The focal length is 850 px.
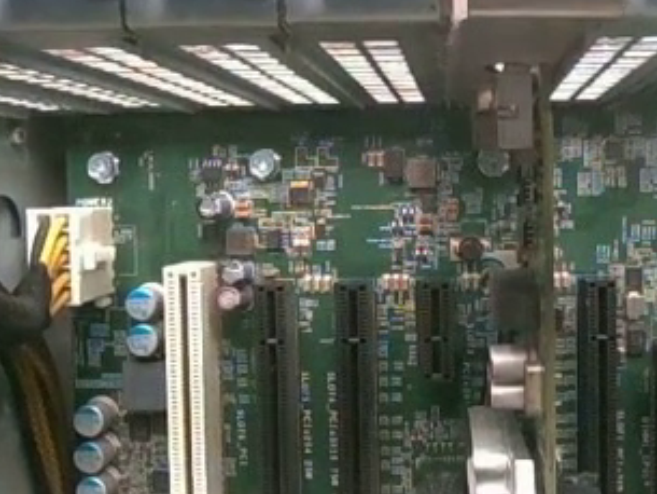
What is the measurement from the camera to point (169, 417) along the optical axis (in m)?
0.230

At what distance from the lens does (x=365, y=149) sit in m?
0.218

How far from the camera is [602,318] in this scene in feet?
0.656

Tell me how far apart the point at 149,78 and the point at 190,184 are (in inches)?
2.59

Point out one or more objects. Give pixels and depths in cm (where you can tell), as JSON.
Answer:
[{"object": "gpu", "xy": [522, 348]}, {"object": "motherboard", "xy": [380, 324], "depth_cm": 22.0}]

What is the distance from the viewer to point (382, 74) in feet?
0.515

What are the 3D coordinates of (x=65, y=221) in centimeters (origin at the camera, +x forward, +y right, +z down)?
(20.9, -6.0, -0.6)

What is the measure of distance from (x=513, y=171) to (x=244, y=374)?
0.087 metres

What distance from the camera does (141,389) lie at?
226 mm

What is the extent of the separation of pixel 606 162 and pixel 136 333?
12.5cm

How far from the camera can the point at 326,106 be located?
214 millimetres

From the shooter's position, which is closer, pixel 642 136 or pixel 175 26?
pixel 175 26

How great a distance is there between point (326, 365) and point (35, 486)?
7.9 cm

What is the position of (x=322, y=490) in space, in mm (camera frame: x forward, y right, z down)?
(224, -1, 63)

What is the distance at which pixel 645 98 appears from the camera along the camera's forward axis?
20.5 centimetres

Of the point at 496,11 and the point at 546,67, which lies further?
the point at 546,67

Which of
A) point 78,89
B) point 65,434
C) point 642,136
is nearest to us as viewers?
point 78,89

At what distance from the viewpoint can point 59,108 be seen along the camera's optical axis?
0.691 feet
